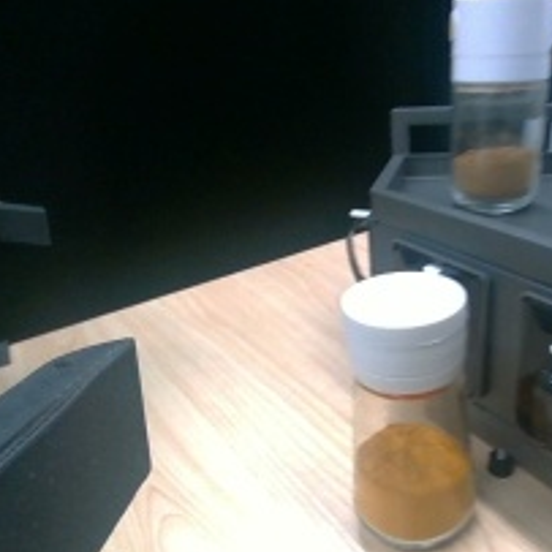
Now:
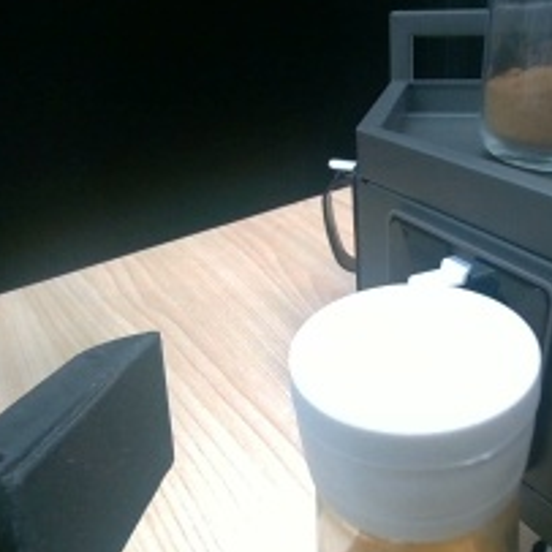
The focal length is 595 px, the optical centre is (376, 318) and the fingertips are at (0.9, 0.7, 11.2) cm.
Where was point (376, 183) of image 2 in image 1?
[383, 223]
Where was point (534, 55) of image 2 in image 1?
[483, 138]
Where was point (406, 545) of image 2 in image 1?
[402, 396]
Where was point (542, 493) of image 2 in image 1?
[490, 411]
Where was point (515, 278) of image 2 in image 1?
[465, 274]
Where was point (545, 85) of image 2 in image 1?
[489, 159]
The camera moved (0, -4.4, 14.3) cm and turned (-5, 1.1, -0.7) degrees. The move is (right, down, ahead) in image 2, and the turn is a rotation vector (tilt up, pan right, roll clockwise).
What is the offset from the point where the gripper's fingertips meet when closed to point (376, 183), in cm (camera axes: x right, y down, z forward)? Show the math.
Match in image 1: (383, 223)
Lens distortion: small, but the parallax is too slight for a reliable depth
Estimated depth ≈ 26.0 cm
Right of the camera = (x - centre x) * depth / focal length = (376 - 376) * 26.0 / 595 = 0.0 cm
Down from the camera = (y - centre y) * depth / focal length = (183 - 318) * 26.0 / 595 = -5.9 cm
From the fingertips = (right, down, depth) - fingertips = (0.0, -5.9, 26.0) - (0.9, 0.7, 11.2) = (-0.9, -6.6, 14.8) cm
Would closing now pinch that exact spot? no
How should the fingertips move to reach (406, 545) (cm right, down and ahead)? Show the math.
Match in image 1: (402, 396)
Lens distortion: small
Without the rotation = (402, 396) rotated by (5, -1.1, 0.7) degrees = (390, 344)
Disparity in y = 344 - 545 = -201 px
Pixels from centre = 344 - 318 = 26 px
Depth = (focal length * move down - pixels from centre * move ahead) / disparity = (595 * (-4.4) - 26 * 14.3) / (-201) = (-2618 - 371.8) / (-201) = -2989.8 / (-201) = 14.9 cm
Right of the camera = (x - centre x) * depth / focal length = (406 - 376) * 14.9 / 595 = 0.8 cm
Down from the camera = (y - centre y) * depth / focal length = (545 - 318) * 14.9 / 595 = 5.7 cm
From the fingertips = (right, down, depth) - fingertips = (0.8, 5.7, 14.9) - (0.9, 0.7, 11.2) = (-0.1, 5.0, 3.7) cm
Would closing now pinch that exact spot? no
